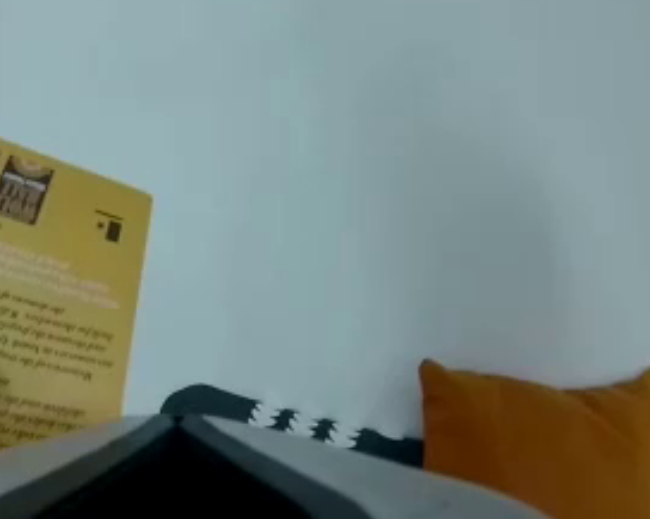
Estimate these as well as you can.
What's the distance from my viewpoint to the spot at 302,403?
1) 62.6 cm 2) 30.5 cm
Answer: 1
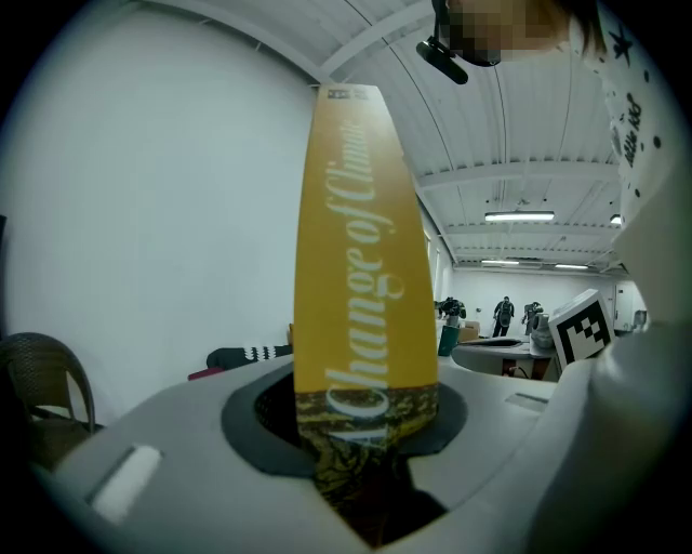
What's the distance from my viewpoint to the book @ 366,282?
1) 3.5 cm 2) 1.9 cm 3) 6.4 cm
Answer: 3
